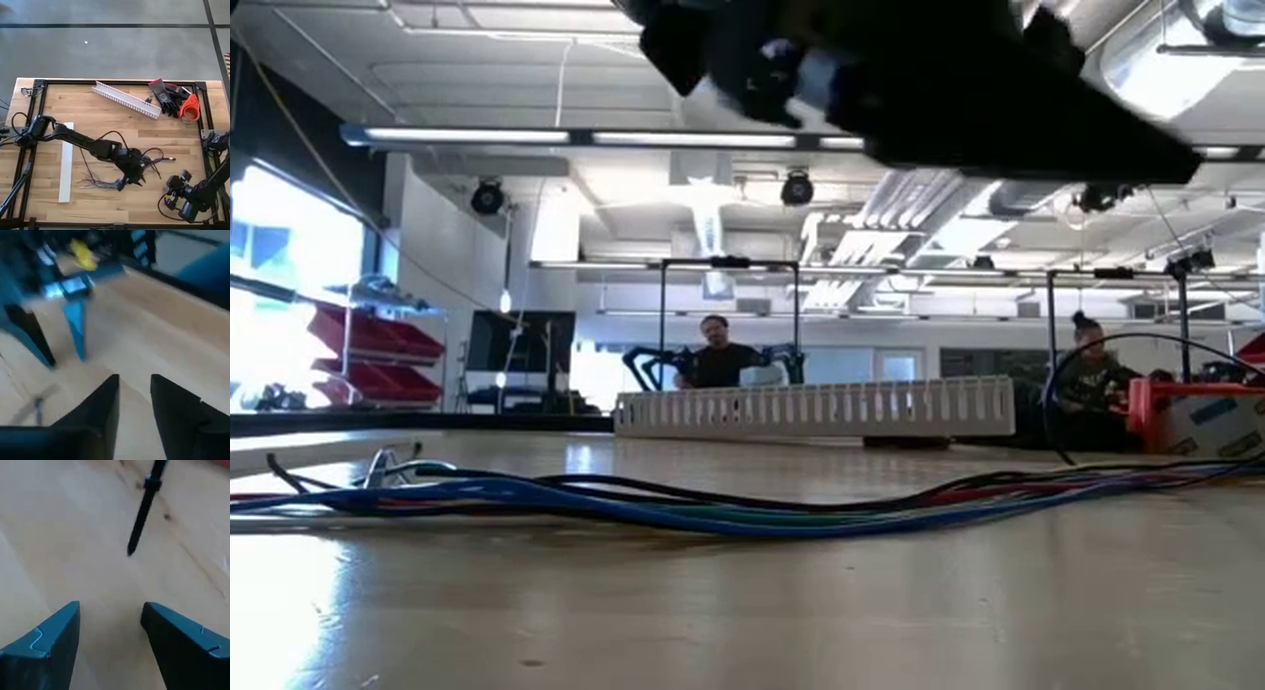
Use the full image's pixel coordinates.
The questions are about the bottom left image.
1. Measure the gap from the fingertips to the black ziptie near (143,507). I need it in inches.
2.6 inches
